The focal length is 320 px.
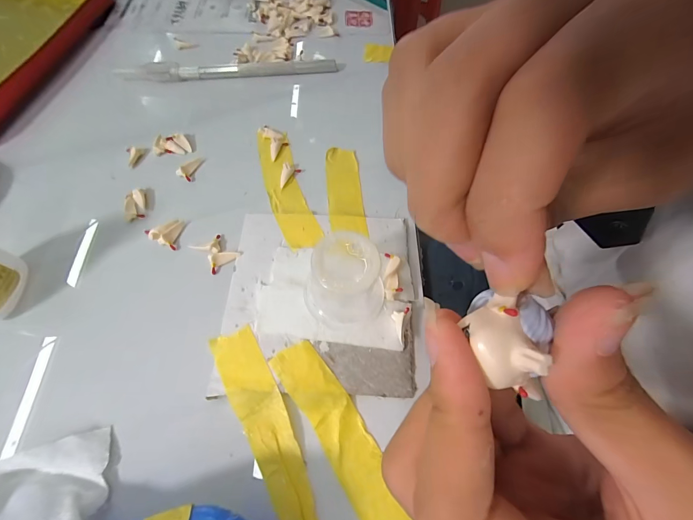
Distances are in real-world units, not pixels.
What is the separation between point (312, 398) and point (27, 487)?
0.11m

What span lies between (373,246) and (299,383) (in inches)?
2.68

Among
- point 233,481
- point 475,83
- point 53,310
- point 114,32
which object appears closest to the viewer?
point 475,83

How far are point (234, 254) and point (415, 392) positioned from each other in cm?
11.2

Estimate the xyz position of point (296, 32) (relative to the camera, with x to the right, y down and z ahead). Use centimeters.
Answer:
(-3.9, -17.8, 25.1)

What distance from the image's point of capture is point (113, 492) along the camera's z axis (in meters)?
0.12

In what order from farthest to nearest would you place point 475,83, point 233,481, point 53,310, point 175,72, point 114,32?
point 114,32 → point 175,72 → point 53,310 → point 233,481 → point 475,83

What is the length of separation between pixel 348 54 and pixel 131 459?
281 mm

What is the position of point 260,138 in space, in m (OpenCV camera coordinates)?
(-0.055, -0.078, 0.204)

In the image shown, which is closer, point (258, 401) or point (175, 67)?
point (258, 401)

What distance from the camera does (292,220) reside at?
17.7 centimetres

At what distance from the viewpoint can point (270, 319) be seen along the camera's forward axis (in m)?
0.15

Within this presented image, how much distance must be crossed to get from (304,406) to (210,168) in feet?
0.49

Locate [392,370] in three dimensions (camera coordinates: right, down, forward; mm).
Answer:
(21, 50, 144)

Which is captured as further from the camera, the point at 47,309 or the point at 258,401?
the point at 47,309

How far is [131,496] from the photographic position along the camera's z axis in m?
0.12

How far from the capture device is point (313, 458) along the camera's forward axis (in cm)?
13.1

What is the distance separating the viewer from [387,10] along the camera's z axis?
268mm

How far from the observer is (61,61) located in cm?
23.0

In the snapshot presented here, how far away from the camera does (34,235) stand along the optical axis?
0.579 feet

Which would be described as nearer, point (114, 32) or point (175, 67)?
point (175, 67)

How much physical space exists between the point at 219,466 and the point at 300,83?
0.23m

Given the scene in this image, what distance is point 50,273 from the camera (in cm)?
16.7
